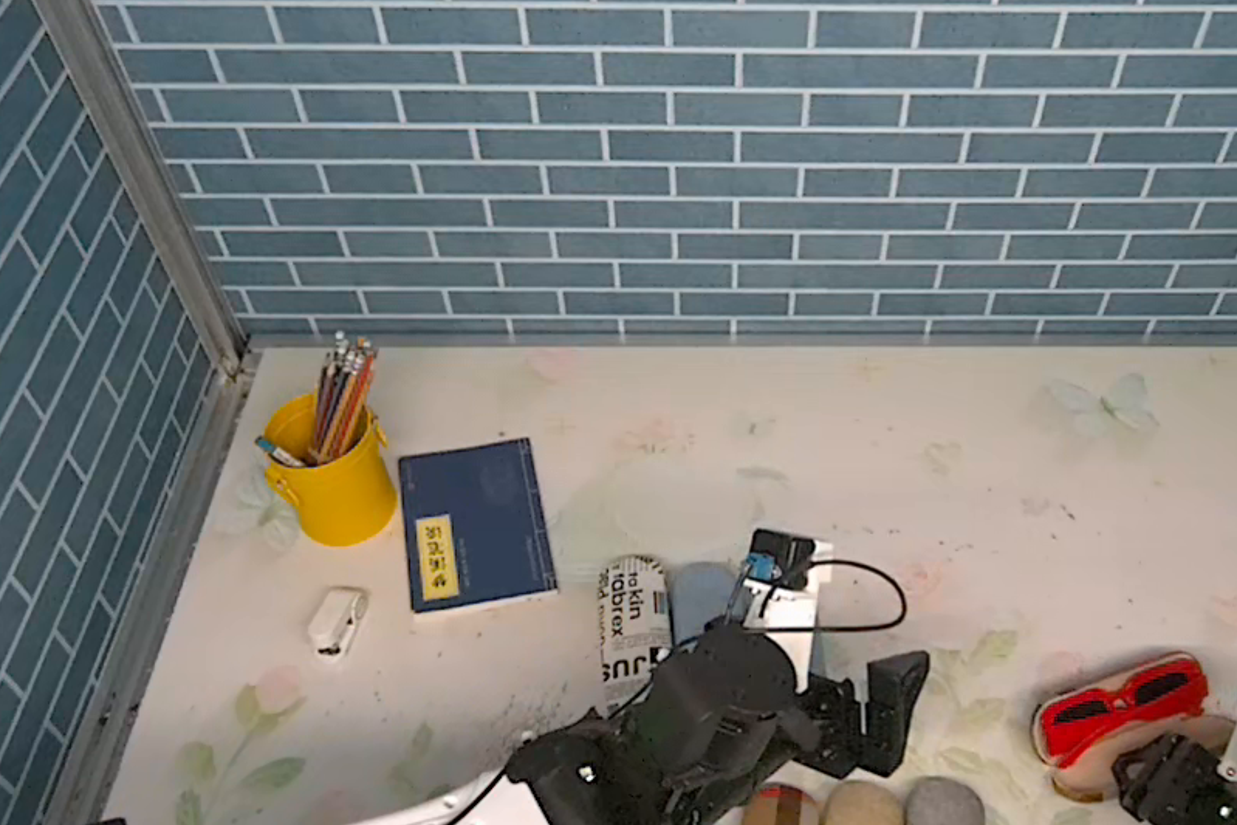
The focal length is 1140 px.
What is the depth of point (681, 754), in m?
0.571
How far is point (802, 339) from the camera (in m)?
1.258
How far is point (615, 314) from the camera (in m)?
1.246
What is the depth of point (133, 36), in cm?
99.0
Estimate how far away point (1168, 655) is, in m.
0.945
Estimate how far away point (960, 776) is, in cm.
92.6
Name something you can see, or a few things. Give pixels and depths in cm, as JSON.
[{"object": "grey case tortoise sunglasses", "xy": [943, 819], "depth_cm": 86.8}, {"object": "dark blue book", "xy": [479, 525], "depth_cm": 107.5}, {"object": "coloured pencils bundle", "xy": [342, 383], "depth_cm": 98.2}, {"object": "yellow pencil cup", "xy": [344, 497], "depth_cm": 100.4}]
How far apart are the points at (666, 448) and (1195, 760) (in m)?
0.565
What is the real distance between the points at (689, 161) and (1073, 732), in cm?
61.7
